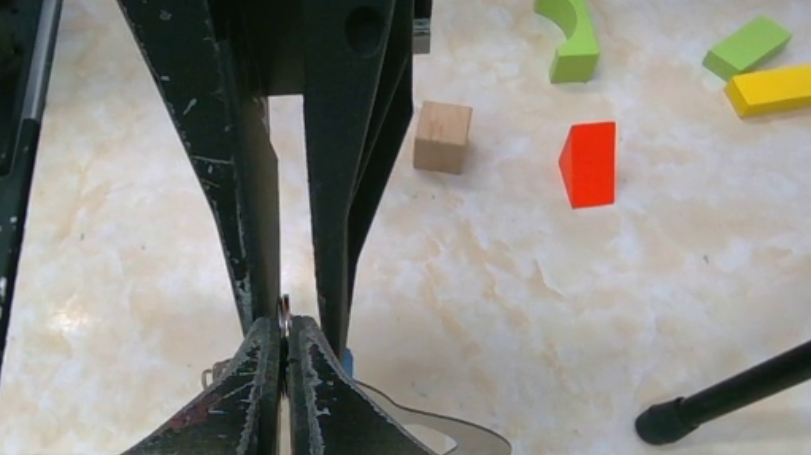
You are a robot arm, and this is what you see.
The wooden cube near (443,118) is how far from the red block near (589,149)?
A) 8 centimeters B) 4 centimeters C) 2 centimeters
A)
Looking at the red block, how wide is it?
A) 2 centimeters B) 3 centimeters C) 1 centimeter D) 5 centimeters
B)
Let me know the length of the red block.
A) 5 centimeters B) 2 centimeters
A)
